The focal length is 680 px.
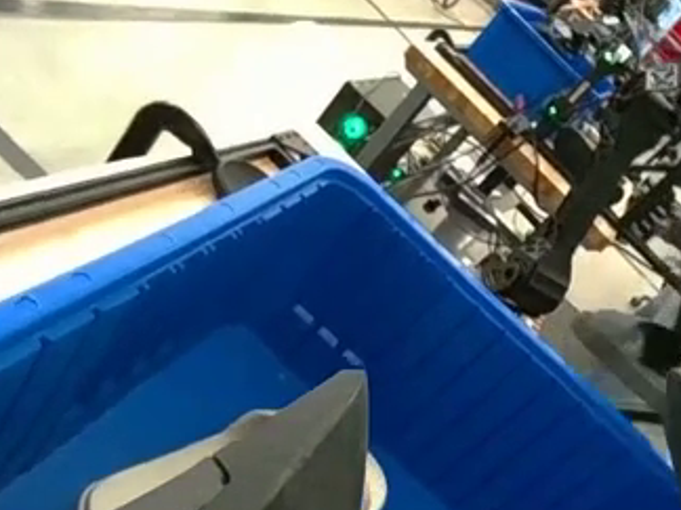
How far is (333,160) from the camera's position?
2.053ft

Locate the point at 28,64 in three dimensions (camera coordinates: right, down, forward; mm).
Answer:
(-919, -573, 2284)

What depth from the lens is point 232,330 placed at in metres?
0.698

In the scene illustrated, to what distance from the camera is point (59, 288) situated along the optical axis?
0.338 m

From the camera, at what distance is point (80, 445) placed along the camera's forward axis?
0.523 meters

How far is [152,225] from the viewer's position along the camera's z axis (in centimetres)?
72.4

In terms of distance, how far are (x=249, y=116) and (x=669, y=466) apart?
8.058ft

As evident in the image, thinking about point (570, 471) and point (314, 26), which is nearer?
point (570, 471)

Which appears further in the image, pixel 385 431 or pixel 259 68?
pixel 259 68

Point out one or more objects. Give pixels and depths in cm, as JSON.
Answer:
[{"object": "bin", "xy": [423, 303], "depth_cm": 65.4}]

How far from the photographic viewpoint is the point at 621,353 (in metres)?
0.787

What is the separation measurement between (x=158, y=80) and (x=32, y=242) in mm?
2145

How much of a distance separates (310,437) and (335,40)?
13.374ft

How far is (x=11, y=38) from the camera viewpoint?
7.619ft

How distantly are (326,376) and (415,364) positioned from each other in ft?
0.314

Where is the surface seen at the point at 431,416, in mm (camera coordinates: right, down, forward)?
(93, 164, 679)

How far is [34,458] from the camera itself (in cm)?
47.2

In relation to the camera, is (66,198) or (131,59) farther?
(131,59)
